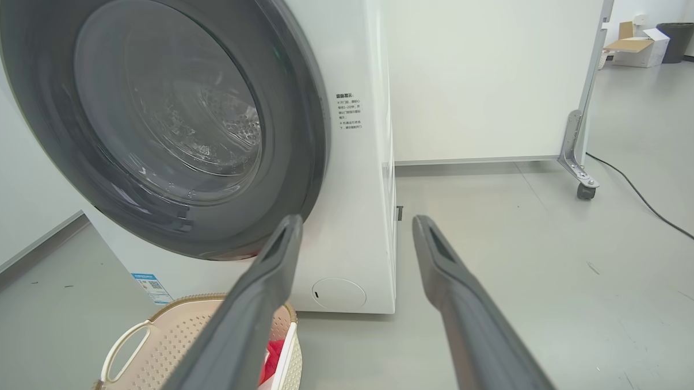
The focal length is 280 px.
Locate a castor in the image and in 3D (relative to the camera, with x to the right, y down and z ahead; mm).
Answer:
(584, 191), at (698, -9, 817)

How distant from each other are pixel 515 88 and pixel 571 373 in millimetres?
736

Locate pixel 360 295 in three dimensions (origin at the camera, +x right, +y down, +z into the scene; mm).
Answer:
(25, 190, 531)

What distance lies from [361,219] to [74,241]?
115.4 centimetres

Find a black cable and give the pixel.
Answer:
[646, 203]

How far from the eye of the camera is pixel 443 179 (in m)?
1.021

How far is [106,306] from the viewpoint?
0.705m

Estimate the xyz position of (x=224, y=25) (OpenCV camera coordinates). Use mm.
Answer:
(-130, -180, 296)

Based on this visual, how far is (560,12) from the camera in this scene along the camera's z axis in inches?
27.83

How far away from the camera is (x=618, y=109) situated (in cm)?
137.8

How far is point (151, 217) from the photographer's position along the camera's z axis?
1.501 feet

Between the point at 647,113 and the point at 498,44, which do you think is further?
the point at 647,113

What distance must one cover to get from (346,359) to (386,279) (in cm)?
17.0

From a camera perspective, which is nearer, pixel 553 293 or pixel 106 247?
pixel 553 293

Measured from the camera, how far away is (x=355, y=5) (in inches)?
11.26

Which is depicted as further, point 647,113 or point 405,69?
point 647,113

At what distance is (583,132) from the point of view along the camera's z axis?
2.873 feet

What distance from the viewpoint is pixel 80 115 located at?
405mm

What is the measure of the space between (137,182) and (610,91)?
2.307 meters
